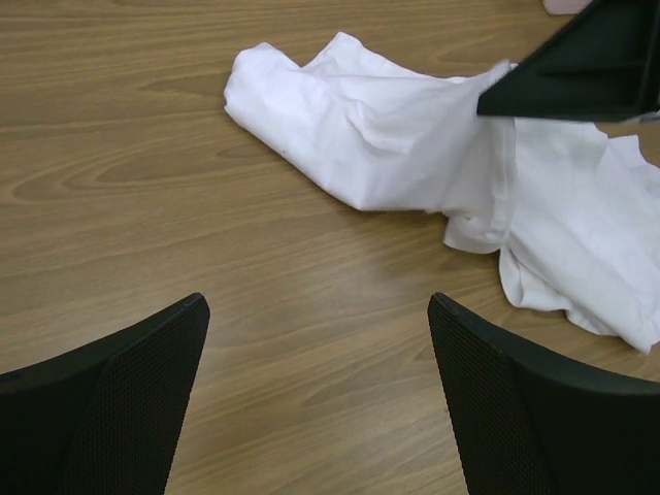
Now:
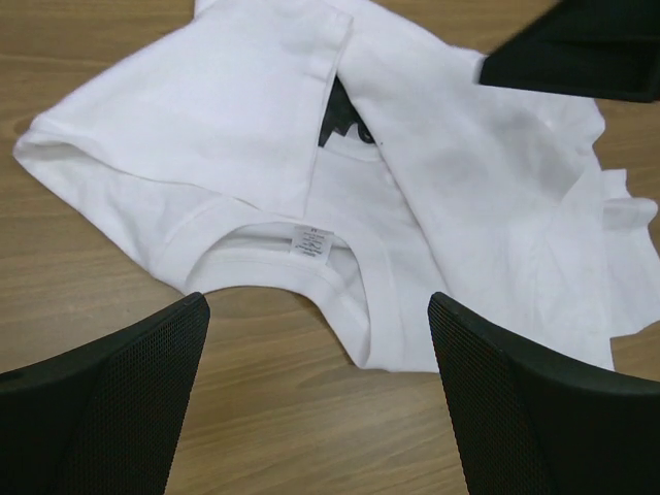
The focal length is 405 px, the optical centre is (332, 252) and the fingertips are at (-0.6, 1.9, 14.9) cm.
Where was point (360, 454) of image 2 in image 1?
[371, 464]
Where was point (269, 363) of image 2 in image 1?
[273, 385]
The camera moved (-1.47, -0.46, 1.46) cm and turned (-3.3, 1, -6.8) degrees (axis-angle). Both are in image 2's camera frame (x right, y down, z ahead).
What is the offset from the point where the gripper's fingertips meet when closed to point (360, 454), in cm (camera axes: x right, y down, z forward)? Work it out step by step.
Match in image 1: (371, 464)
Lens distortion: small
Without the rotation = (371, 464) rotated by (3.3, -1, 6.8) degrees = (340, 438)
Parallax in x = 340 - 360 = -20 px
Pixels from centre = 340 - 332 = 8 px
Depth = (focal length · move right - pixels from centre · move ahead) / parallax = (405 · (-1.47) - 8 · 1.46) / (-20) = (-595.35 - 11.68) / (-20) = -607.03 / (-20) = 30.4 cm
Right of the camera = (x - centre x) · depth / focal length = (360 - 332) · 30.4 / 405 = 2.1 cm
Down from the camera = (y - centre y) · depth / focal length = (454 - 252) · 30.4 / 405 = 15.2 cm
Offset = (right, down, depth) - fingertips = (2.1, 15.2, 30.4) - (-0.6, 1.9, 14.9) = (2.7, 13.3, 15.5) cm
Would closing now pinch that exact spot? no
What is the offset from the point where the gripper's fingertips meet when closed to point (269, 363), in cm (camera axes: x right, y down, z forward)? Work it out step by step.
Match in image 1: (273, 385)
Lens distortion: small
Without the rotation = (273, 385) rotated by (3.3, -1, 6.8) degrees = (253, 352)
Parallax in x = 253 - 269 = -16 px
Pixels from centre = 253 - 332 = -79 px
Depth = (focal length · move right - pixels from centre · move ahead) / parallax = (405 · (-1.47) - (-79) · 1.46) / (-16) = (-595.35 - (-115.34)) / (-16) = -480.01 / (-16) = 30.0 cm
Right of the camera = (x - centre x) · depth / focal length = (269 - 332) · 30.0 / 405 = -4.7 cm
Down from the camera = (y - centre y) · depth / focal length = (363 - 252) · 30.0 / 405 = 8.2 cm
Offset = (right, down, depth) - fingertips = (-4.7, 8.2, 30.0) - (-0.6, 1.9, 14.9) = (-4.1, 6.3, 15.1) cm
Would closing now pinch that exact spot? no
